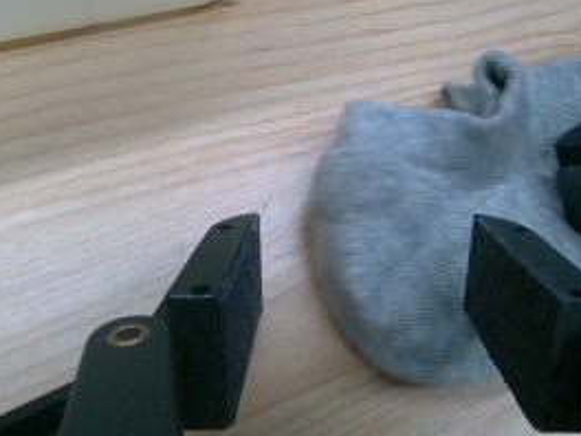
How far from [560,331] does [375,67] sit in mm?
112

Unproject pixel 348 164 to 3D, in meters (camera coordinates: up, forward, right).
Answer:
(0.012, 0.104, 0.013)

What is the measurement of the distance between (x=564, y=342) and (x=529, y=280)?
0.011m

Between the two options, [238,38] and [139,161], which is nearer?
[139,161]

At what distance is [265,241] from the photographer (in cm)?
12.1

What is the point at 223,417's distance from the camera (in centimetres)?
7.2

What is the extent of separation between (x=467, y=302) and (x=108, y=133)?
98 millimetres

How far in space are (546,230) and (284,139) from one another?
0.073m

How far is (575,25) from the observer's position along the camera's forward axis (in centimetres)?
18.3

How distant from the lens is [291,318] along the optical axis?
0.369 ft

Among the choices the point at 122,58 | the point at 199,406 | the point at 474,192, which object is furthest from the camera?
the point at 122,58

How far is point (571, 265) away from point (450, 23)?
0.417 ft

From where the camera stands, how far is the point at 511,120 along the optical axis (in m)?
0.117

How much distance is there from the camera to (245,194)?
0.126 metres

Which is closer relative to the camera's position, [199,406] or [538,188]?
[199,406]

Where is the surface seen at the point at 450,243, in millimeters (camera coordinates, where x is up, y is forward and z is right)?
(-6, 103, 35)

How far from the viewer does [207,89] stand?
0.141m

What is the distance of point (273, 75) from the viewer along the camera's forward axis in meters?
0.147

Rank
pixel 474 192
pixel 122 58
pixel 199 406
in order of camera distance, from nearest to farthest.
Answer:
pixel 199 406 → pixel 474 192 → pixel 122 58

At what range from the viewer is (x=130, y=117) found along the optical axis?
132 millimetres

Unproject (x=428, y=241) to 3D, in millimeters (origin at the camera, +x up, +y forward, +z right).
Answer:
(-5, 103, 30)

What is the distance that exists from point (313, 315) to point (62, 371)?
0.178 feet

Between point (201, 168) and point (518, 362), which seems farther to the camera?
point (201, 168)
